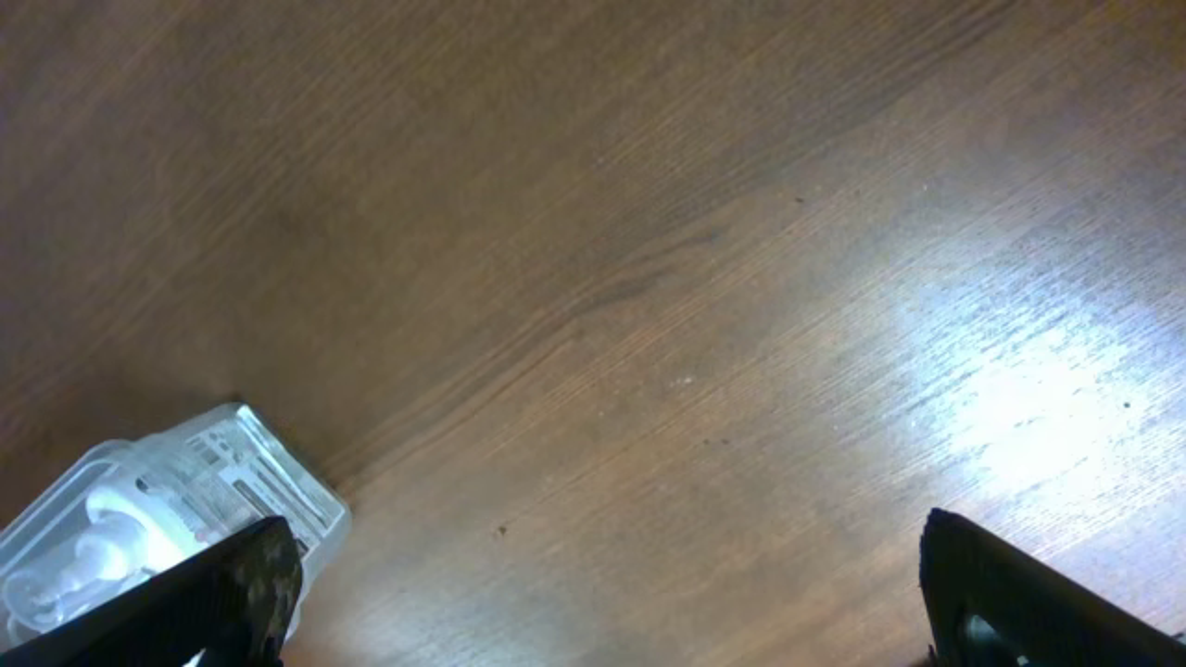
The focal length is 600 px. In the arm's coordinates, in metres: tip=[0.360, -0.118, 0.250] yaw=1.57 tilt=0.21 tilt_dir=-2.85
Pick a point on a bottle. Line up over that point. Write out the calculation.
Bottle: at (158, 493)
Where the gripper would land: (619, 292)
Error right in the picture ≈ -0.224 m
Error up in the picture ≈ -0.088 m
Picture right, in the arm's axes = (cos(yaw), sin(yaw)) = (cos(1.57), sin(1.57)) = (0.001, 1.000)
Picture up, in the arm's axes = (-sin(yaw), cos(yaw)) = (-1.000, 0.001)
Move = error right × picture right + error up × picture up = -0.224 × (0.001, 1.000) + (-0.088) × (-1.000, 0.001) = (0.088, -0.224) m
New position = tip + move = (0.360, -0.118) + (0.088, -0.224) = (0.448, -0.342) m
Distance to move = √(0.088² + (-0.224)²) = 0.241 m
Lined up to begin with (within 0.02 m)? 0.241 ≥ 0.02, so no
